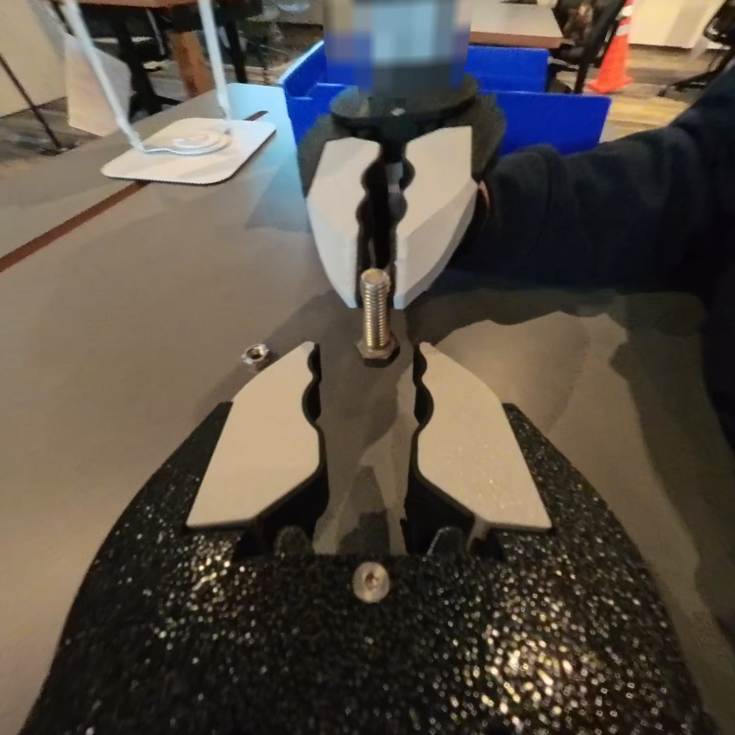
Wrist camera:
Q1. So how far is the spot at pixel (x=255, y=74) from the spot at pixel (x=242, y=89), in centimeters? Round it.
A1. ~400 centimeters

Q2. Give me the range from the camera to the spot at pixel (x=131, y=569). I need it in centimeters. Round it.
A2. ~5 centimeters

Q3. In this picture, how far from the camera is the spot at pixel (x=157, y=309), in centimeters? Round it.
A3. ~25 centimeters

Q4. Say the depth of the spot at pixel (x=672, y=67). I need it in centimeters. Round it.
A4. ~364 centimeters

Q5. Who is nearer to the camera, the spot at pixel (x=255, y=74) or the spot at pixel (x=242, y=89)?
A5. the spot at pixel (x=242, y=89)

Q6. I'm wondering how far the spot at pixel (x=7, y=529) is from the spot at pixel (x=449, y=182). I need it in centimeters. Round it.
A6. ~26 centimeters

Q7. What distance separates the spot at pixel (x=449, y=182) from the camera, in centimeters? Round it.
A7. ~12 centimeters

